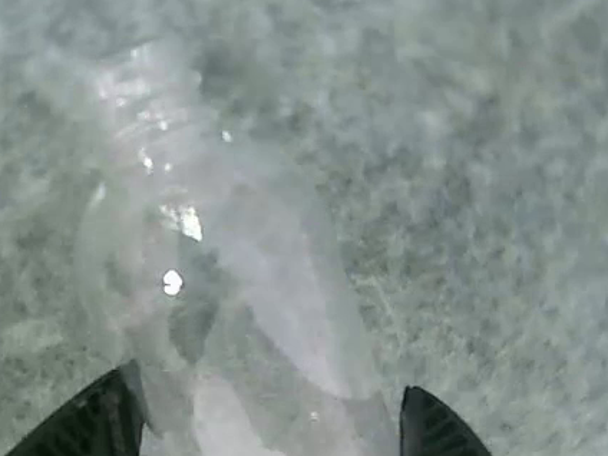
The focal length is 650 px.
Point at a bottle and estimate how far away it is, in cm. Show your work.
Pixel: (212, 277)
Edge pixels: (139, 377), (356, 302)
Apparent size = sqrt((356 - 139)^2 + (377 - 302)^2) = 230 px
Physical size: about 4.9 cm
Depth = focal length * physical size / apparent size = 650 * 4.9 / 230 = 13.8 cm
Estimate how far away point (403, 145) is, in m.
0.13
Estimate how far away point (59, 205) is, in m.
0.12
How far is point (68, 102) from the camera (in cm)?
11.6
